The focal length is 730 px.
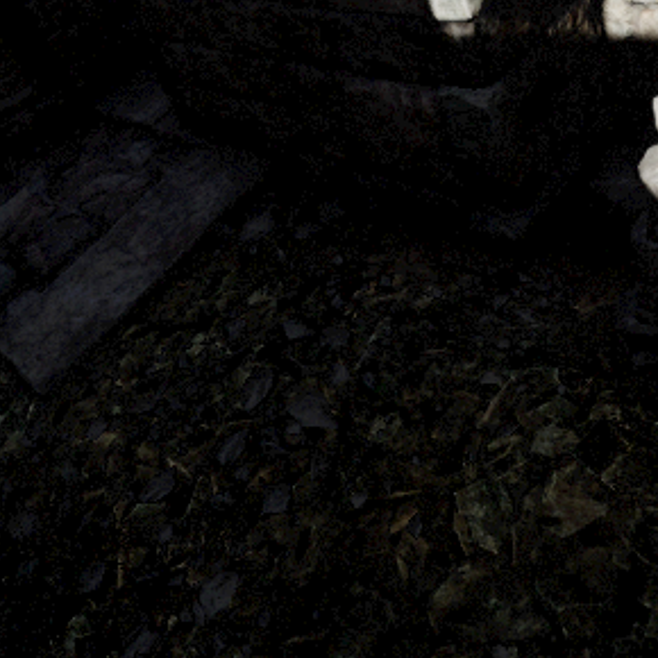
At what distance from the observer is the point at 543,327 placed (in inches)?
152

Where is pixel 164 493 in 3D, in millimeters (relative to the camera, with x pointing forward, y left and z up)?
(3896, 870, -830)

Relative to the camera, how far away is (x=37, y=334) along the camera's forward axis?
5078mm

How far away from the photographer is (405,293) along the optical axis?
14.1 ft

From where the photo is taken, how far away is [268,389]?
411cm

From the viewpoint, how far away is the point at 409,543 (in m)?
3.32

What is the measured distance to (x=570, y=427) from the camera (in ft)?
11.3

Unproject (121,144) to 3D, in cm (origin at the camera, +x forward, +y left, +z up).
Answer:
(644, 195, 172)

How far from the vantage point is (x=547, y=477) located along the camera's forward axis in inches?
130

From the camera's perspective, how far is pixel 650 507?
311 centimetres

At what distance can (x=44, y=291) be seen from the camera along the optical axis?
536 centimetres

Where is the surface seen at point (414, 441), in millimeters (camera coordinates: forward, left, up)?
(3635, -383, -506)
